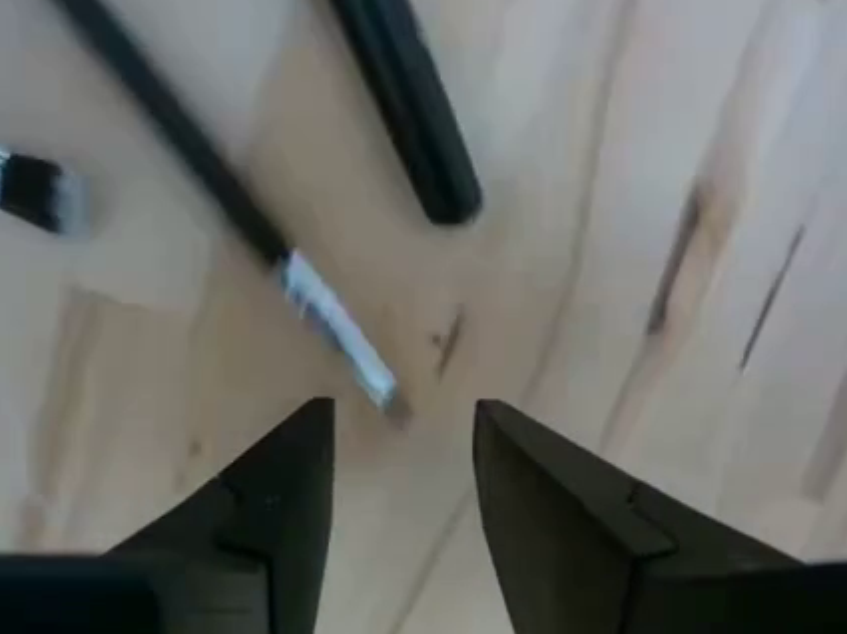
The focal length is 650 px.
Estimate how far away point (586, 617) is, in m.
0.07
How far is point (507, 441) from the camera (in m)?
0.09
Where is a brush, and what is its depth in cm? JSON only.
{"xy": [94, 22], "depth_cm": 10.0}
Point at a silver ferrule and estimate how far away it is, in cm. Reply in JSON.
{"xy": [307, 290], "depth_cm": 11.3}
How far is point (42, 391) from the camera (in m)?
0.11
